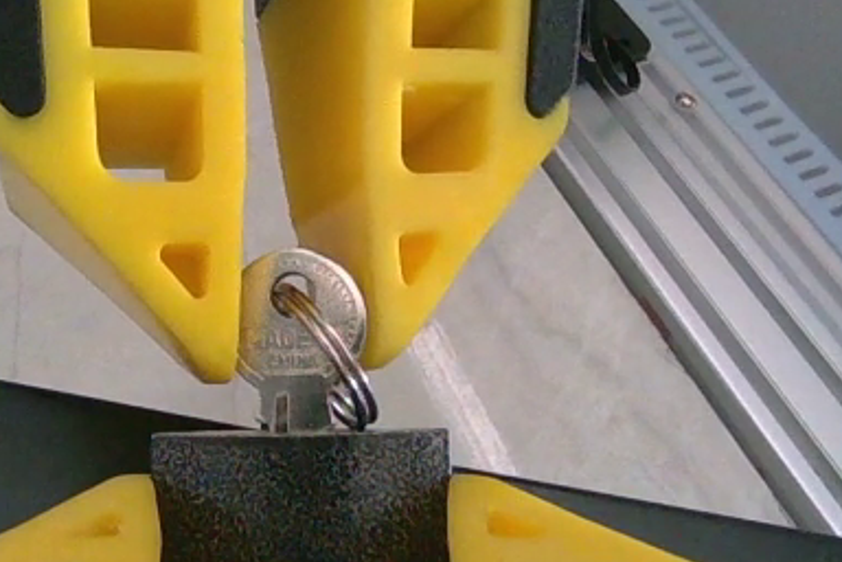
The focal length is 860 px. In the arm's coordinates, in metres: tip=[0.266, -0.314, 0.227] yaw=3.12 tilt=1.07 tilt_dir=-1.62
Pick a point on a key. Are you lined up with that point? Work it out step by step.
Key: pixel (305, 308)
Spot straight below the gripper: (308, 533)
Gap right in the image ≈ 0.000 m
Gap up in the image ≈ 0.021 m
Image right, in the arm's axes = (cos(yaw), sin(yaw)) = (cos(3.12), sin(3.12)) = (-1.000, 0.022)
Image up, in the arm's axes = (-sin(yaw), cos(yaw)) = (-0.022, -1.000)
Move = gap right * image right + gap up * image up = 0.000 * (-1.000, 0.022) + 0.021 * (-0.022, -1.000) = (0.000, -0.021) m
New position = tip + move = (0.266, -0.314) + (0.000, -0.021) = (0.266, -0.335) m
Length of the move = sqrt(0.000^2 + (-0.021)^2) = 0.021 m
Lined up (within 0.02 m)? 0.021 >= 0.02, so no
